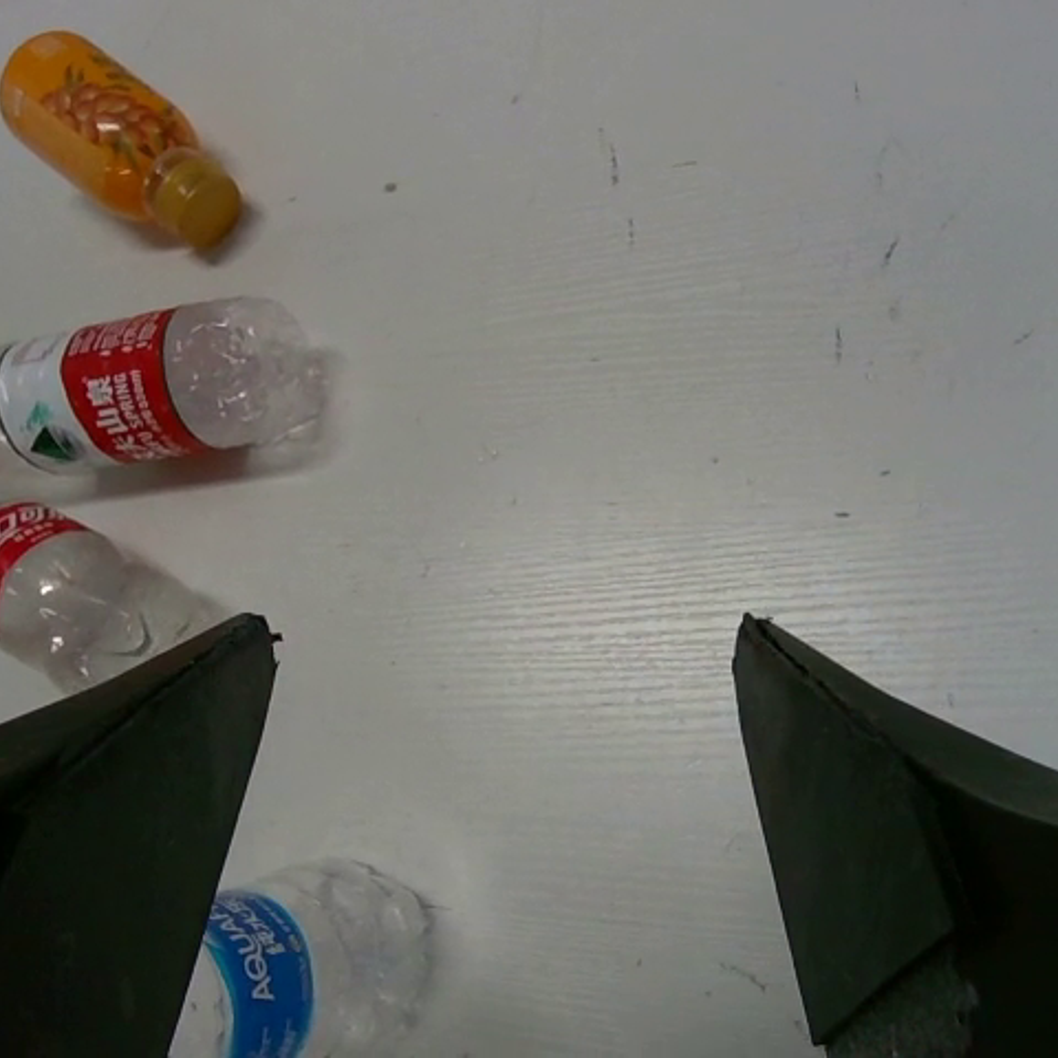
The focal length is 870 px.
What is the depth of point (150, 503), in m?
0.41
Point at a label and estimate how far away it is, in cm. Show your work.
Location: (80, 397)
Opposite edges: (78, 331), (109, 464)
Size in pixels = √((109 − 78)² + (464 − 331)²) = 137 px
True size ≈ 5.8 cm
Depth = focal length × true size / size in pixels = 870 × 5.8 / 137 = 36.8 cm
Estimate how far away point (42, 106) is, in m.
0.41
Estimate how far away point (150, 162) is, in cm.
41.1
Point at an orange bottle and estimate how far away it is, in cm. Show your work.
Location: (80, 111)
Opposite edges: (10, 58), (232, 227)
Size in pixels = √((232 − 10)² + (227 − 58)²) = 279 px
True size ≈ 12.8 cm
Depth = focal length × true size / size in pixels = 870 × 12.8 / 279 = 39.9 cm
